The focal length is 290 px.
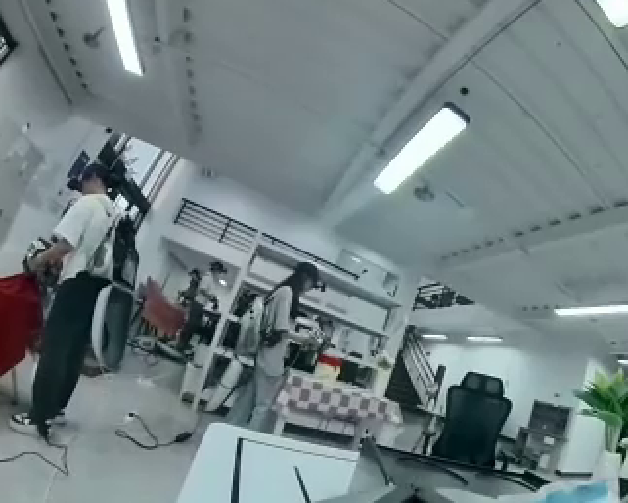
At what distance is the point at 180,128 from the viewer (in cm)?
372.3

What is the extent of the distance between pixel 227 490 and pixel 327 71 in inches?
107.76

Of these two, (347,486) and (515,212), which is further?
(515,212)

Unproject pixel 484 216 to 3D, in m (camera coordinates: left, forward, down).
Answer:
(-1.860, 3.023, -0.487)

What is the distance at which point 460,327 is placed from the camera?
4.392 meters

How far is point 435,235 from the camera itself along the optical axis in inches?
153.56

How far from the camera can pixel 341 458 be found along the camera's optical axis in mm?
411

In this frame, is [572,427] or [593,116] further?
[572,427]

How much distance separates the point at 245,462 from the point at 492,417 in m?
2.133

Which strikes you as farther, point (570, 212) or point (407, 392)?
point (407, 392)

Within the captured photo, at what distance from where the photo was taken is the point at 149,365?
3.421m

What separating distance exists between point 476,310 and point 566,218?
2.429 m

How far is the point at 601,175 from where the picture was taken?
1701 millimetres

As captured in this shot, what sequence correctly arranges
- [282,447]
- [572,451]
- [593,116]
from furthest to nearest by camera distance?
1. [572,451]
2. [593,116]
3. [282,447]

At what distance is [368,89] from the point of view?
236.1 centimetres

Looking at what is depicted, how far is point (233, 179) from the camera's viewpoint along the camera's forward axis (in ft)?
15.352

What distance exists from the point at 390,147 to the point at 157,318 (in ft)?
12.730

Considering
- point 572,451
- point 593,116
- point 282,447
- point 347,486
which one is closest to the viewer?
point 347,486

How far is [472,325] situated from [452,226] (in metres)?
1.911

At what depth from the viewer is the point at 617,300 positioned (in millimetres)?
2732

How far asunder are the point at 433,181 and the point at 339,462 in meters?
3.041

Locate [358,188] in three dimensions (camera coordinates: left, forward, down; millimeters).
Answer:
(-506, 3602, -751)

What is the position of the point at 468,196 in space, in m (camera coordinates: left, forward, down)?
(-1.566, 2.889, -0.652)
